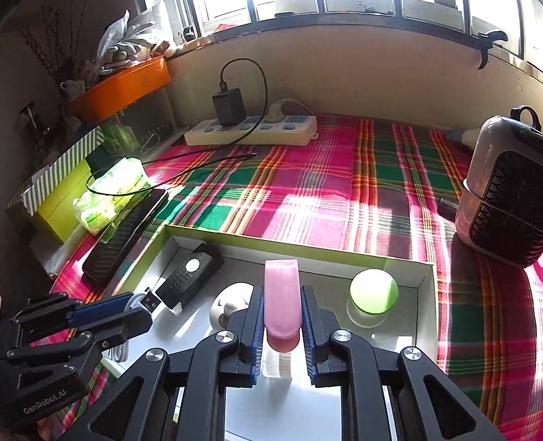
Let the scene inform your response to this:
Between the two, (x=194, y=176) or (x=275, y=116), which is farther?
(x=275, y=116)

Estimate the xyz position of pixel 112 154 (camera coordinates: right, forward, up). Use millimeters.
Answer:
(-398, 462, 171)

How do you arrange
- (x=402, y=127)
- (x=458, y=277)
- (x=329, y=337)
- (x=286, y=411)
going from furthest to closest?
(x=402, y=127), (x=458, y=277), (x=286, y=411), (x=329, y=337)

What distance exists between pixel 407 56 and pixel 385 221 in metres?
0.329

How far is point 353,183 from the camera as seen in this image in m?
0.264

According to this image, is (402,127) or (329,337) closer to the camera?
(329,337)

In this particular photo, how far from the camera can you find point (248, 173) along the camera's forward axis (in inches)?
12.37

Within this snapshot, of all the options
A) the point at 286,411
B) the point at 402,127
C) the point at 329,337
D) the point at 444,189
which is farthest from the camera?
the point at 402,127

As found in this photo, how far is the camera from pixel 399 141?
1.076ft

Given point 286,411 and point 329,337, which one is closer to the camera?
point 329,337

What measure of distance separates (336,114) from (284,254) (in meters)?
0.361

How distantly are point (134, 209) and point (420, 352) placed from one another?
0.355 metres

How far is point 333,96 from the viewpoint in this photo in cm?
40.0

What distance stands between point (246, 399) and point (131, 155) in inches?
20.33

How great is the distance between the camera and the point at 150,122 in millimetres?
465

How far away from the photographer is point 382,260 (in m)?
0.149

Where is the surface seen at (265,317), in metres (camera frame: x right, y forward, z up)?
(-0.003, 0.099, -0.044)

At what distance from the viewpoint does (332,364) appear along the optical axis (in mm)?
66

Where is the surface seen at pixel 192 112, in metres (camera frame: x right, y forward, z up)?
(-0.205, 0.530, 0.281)

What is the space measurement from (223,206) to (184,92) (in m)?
0.414

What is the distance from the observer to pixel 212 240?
204 millimetres

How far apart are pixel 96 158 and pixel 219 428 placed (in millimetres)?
588

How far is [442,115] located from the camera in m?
0.322
